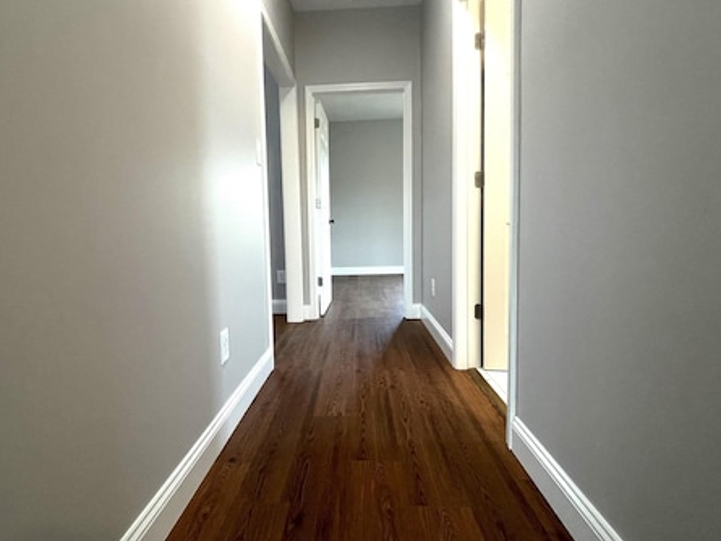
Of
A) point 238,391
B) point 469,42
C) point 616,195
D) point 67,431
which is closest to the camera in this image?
point 67,431

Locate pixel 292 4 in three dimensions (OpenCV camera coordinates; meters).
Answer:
(-0.54, -2.08, 3.22)

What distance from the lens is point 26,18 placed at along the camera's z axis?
62 centimetres

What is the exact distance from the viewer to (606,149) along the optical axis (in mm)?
933

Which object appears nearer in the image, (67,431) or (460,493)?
(67,431)

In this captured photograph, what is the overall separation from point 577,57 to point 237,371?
1529 mm

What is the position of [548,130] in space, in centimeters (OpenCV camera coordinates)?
(51, -39, 119)

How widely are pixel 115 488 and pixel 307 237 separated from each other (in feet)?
8.83

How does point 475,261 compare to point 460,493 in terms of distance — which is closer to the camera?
point 460,493

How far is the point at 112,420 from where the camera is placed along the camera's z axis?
0.84 metres

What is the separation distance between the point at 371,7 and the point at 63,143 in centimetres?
325

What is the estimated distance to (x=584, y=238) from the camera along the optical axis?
103cm

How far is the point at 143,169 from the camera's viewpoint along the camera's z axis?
3.20 ft

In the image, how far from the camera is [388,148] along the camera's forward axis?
6.61 m

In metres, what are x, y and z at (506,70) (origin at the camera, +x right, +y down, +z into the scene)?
(0.72, -1.00, 2.14)

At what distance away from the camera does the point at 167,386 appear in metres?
1.09

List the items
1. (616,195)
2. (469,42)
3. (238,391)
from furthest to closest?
(469,42) > (238,391) > (616,195)

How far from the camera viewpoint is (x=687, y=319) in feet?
2.37

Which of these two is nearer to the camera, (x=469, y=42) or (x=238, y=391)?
(x=238, y=391)

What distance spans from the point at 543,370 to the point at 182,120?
1.28 m

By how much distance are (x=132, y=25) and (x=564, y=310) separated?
127 cm

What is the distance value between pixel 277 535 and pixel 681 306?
1019 mm

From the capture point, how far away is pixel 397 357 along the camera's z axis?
8.45 ft
